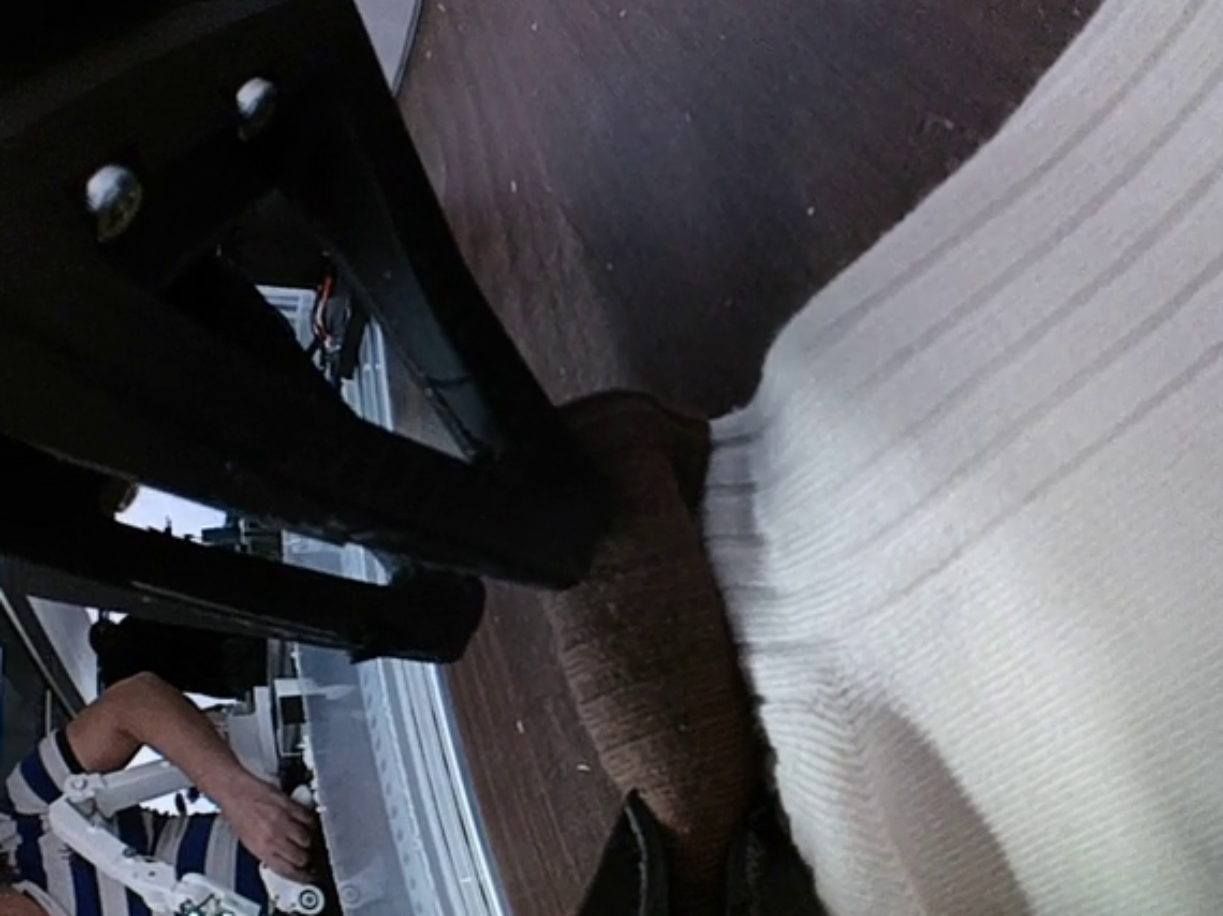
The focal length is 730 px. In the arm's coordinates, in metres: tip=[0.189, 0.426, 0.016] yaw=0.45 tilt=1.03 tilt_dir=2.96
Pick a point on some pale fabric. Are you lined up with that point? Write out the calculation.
Pale fabric: at (1037, 483)
Where the gripper would land if lowered straight down: (743, 812)
Offset right in the picture: about 0.046 m
Offset up in the picture: about 0.045 m
Picture right, in the arm's axes = (cos(yaw), sin(yaw)) = (cos(0.45), sin(0.45)) = (0.900, 0.435)
Picture up, in the arm's axes = (-sin(yaw), cos(yaw)) = (-0.435, 0.900)
Move = offset right * picture right + offset up * picture up = 0.046 * (0.900, 0.435) + 0.045 * (-0.435, 0.900) = (0.022, 0.061) m
New position = tip + move = (0.189, 0.426) + (0.022, 0.061) = (0.211, 0.487) m
Distance to move = sqrt(0.022^2 + 0.061^2) = 0.065 m
Lined up (within 0.02 m)? 0.065 >= 0.02, so no
